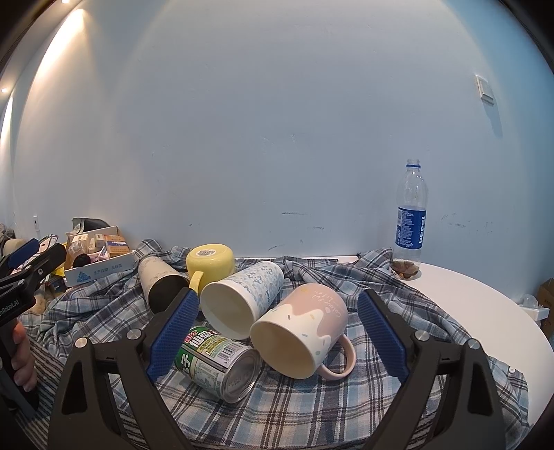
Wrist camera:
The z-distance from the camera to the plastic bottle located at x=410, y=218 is 13.8 in.
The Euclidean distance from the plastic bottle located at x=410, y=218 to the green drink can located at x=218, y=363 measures 15.5 in.
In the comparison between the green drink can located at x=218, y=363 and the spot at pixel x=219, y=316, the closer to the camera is the green drink can located at x=218, y=363.
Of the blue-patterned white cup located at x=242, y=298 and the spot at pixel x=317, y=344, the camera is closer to the spot at pixel x=317, y=344.
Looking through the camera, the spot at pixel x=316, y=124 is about 17.5 in away.
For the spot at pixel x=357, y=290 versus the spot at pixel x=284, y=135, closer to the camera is the spot at pixel x=357, y=290.
